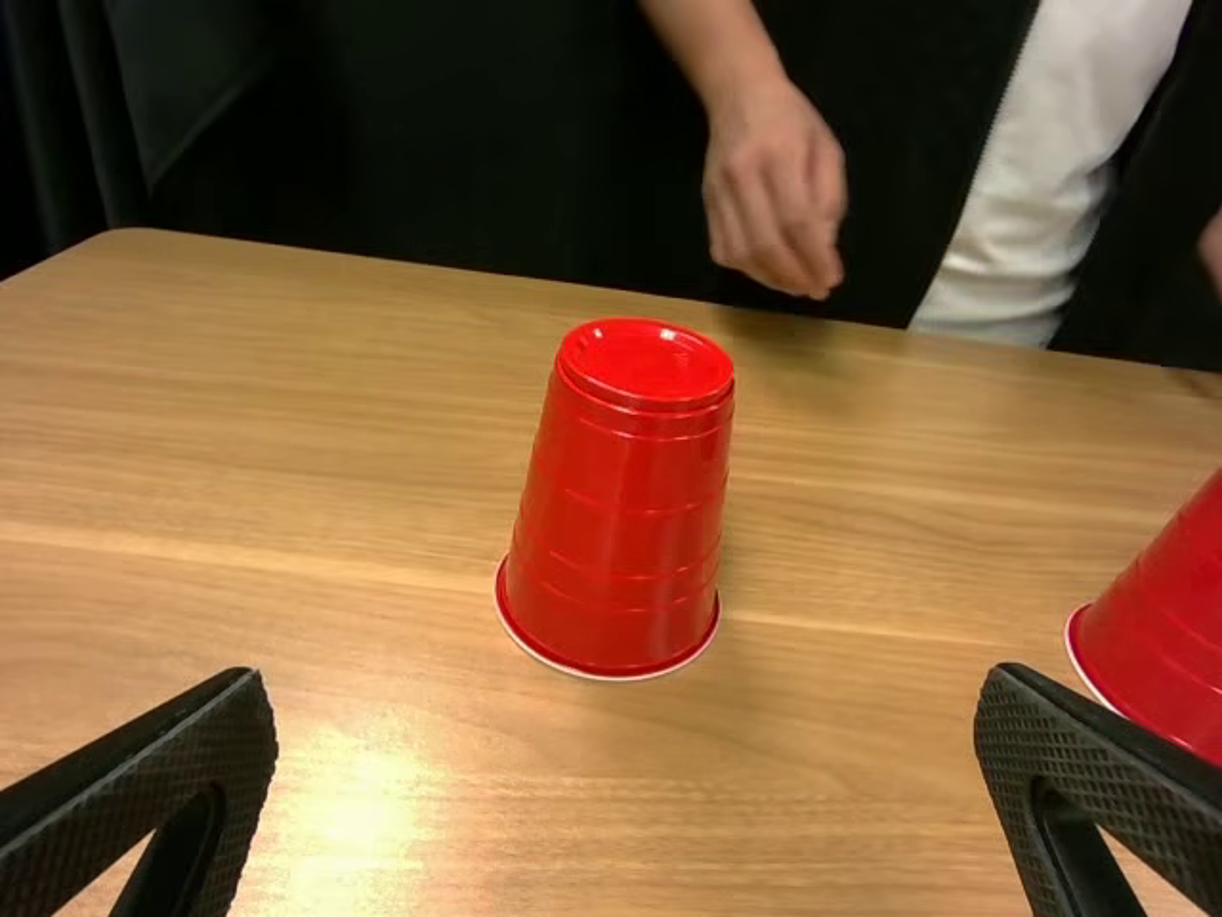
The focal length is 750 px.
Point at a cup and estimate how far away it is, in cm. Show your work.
Position in the image: (608, 572)
Opposite edges: (602, 676), (626, 320)
Apparent size = sqrt((626 - 602)**2 + (676 - 320)**2) = 357 px
Real size ~ 13.2 cm
Depth = focal length * real size / apparent size = 750 * 13.2 / 357 = 27.7 cm
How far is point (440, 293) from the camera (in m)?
0.550
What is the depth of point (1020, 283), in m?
0.616
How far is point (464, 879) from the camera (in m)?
0.212
